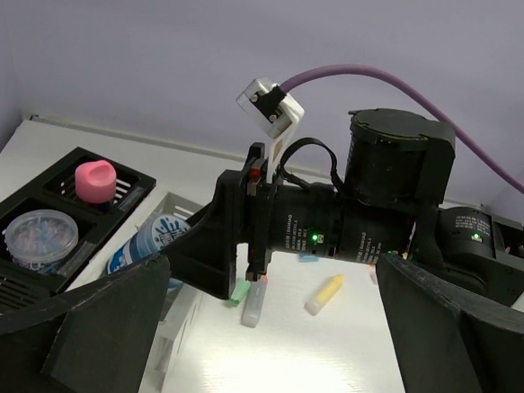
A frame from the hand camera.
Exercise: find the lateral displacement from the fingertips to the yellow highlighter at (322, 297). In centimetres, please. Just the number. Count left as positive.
-6.5
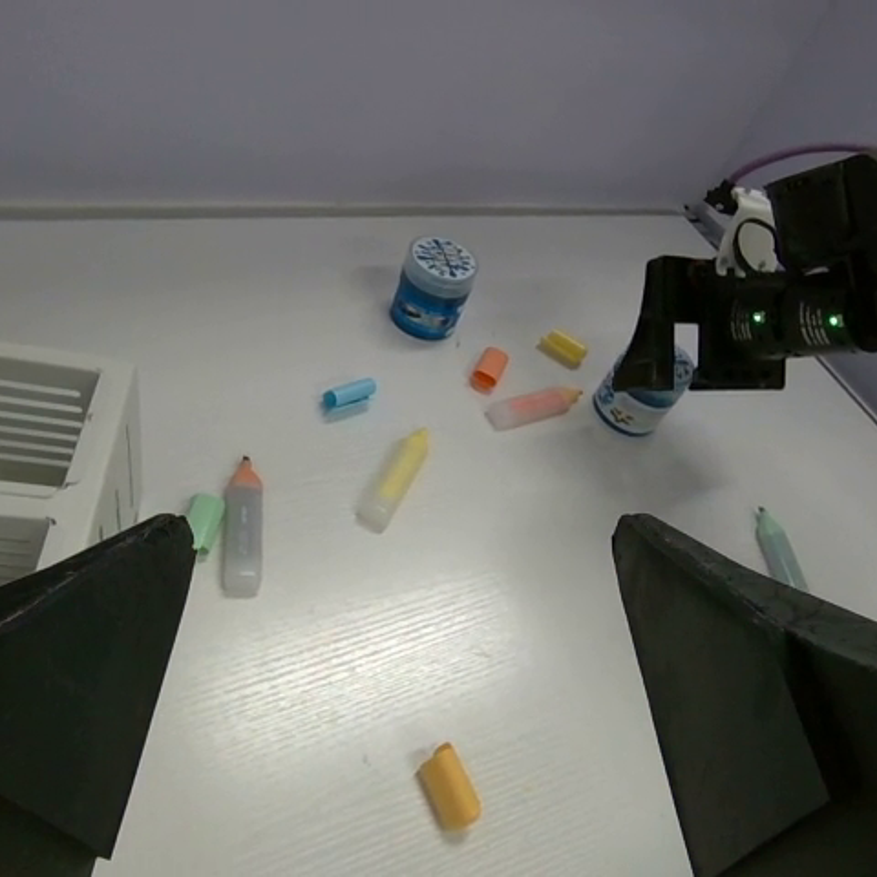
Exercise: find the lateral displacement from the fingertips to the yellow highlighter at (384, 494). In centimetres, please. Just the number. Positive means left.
2.6
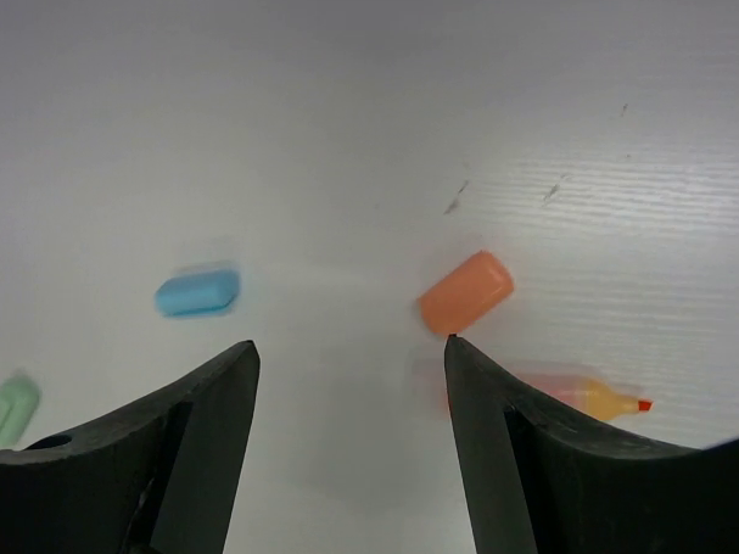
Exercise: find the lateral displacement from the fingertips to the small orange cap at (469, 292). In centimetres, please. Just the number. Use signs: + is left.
-5.1
